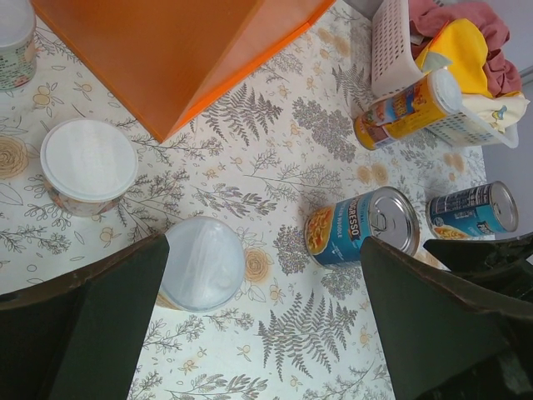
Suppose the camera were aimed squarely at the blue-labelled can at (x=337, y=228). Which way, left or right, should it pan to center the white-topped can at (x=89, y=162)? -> Left.
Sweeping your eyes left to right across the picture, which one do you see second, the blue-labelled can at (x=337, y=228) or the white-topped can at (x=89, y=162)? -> The blue-labelled can.
